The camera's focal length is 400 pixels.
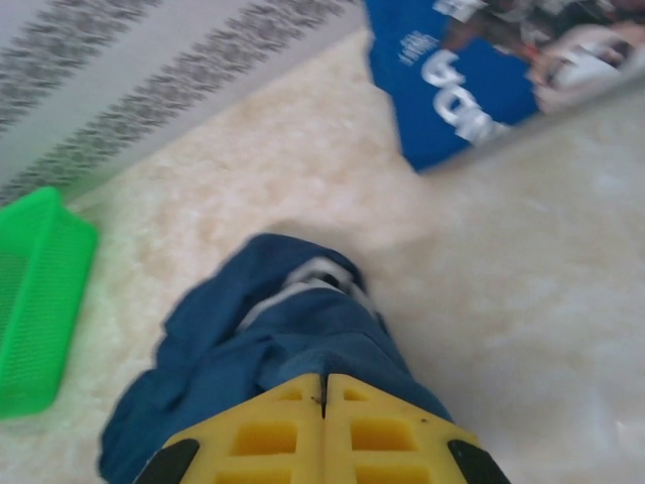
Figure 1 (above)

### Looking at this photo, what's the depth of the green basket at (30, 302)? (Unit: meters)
I'd say 0.55 m.

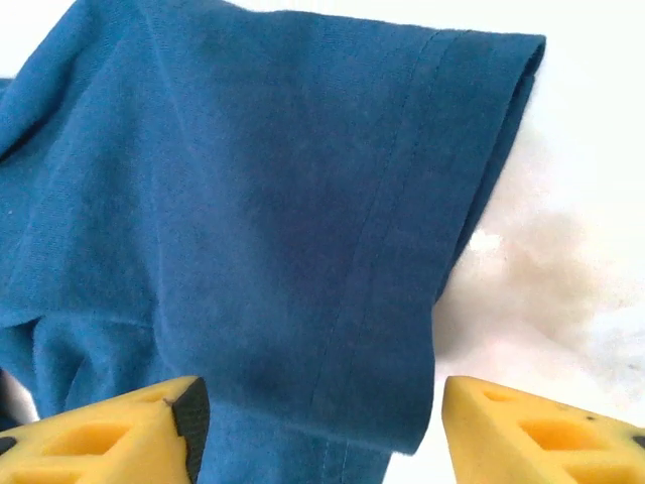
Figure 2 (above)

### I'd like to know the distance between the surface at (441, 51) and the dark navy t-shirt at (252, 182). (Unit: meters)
Around 0.06 m, point to point.

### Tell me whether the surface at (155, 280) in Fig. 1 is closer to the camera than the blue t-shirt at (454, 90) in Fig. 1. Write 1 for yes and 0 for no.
0

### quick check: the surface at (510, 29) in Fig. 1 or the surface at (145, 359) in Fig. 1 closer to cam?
Going with the surface at (510, 29) in Fig. 1.

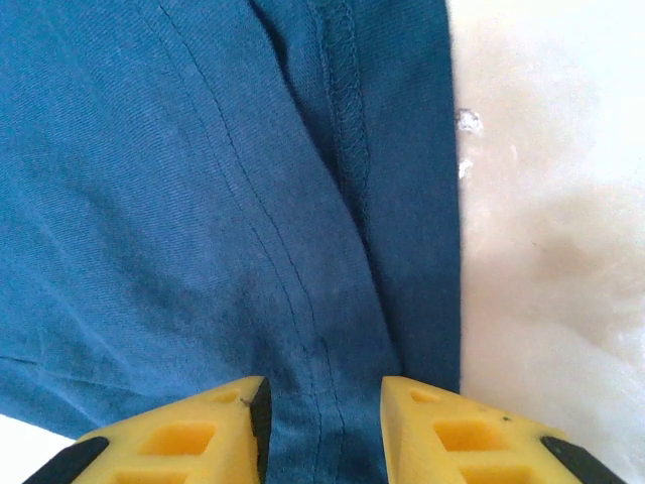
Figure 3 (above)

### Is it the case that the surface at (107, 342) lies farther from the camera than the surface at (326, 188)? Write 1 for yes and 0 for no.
1

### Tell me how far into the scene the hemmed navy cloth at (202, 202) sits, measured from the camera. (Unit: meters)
Looks like 0.10 m.

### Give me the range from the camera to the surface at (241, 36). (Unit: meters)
The surface at (241, 36) sits about 0.09 m away.

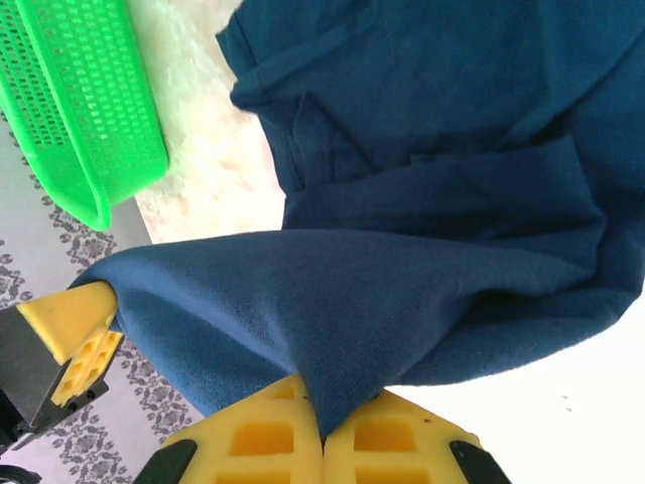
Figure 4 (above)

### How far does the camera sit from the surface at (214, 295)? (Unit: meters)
Depth: 0.13 m.

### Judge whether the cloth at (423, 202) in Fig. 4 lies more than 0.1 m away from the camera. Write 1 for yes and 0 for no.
1

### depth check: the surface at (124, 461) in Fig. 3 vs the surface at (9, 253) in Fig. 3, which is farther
The surface at (9, 253) in Fig. 3 is further.

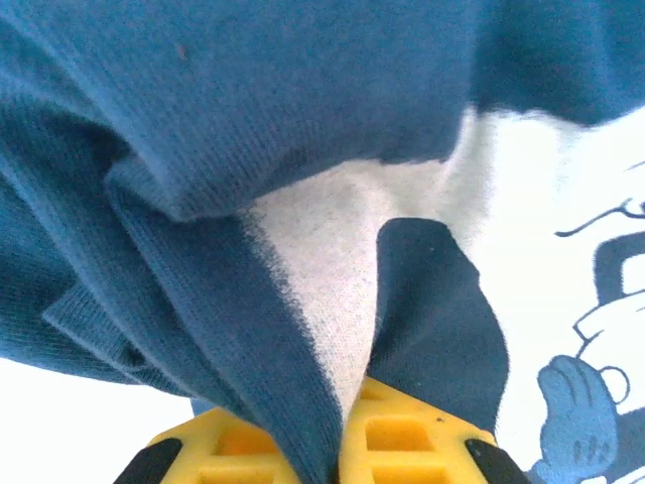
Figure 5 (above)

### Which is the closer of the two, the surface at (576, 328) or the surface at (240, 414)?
the surface at (240, 414)

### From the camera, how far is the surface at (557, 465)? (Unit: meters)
Looks like 0.11 m.

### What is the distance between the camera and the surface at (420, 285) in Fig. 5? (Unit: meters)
Somewhere near 0.10 m.

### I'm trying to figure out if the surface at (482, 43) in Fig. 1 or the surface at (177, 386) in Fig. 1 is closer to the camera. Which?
Should be the surface at (482, 43) in Fig. 1.

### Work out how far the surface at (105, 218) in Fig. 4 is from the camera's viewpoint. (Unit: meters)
Maybe 0.40 m.

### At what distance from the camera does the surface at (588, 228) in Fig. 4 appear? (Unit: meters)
Its depth is about 0.17 m.

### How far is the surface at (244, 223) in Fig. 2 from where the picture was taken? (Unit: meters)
Estimated at 0.12 m.

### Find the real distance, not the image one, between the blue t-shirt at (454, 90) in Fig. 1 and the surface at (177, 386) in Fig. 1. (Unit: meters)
Estimated: 0.38 m.

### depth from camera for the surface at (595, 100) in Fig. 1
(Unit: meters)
I'd estimate 0.33 m.

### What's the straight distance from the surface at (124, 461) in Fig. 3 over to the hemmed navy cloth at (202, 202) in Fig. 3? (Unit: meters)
That's roughly 0.06 m.

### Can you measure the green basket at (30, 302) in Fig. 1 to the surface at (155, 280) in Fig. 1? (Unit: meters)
roughly 0.18 m

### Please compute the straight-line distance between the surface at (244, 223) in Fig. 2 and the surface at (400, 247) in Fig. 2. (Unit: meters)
Approximately 0.04 m.

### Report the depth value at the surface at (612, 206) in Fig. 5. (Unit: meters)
Close to 0.11 m.

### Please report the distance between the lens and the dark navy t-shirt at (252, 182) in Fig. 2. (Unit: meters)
Looks like 0.11 m.

